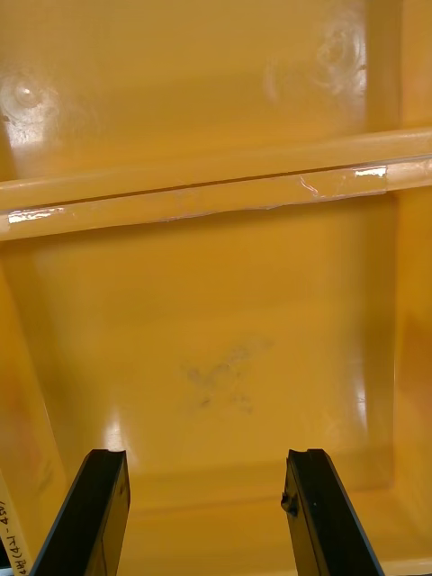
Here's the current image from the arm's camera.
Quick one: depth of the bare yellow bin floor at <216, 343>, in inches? 11.4 in
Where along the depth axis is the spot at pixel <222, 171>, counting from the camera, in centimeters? 19.3 cm
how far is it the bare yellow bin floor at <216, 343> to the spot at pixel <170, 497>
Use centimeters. 16.2 cm
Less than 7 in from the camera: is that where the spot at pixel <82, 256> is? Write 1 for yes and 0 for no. 0
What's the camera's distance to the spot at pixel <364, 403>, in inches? 12.0 in
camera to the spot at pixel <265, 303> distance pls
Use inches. 11.0 in
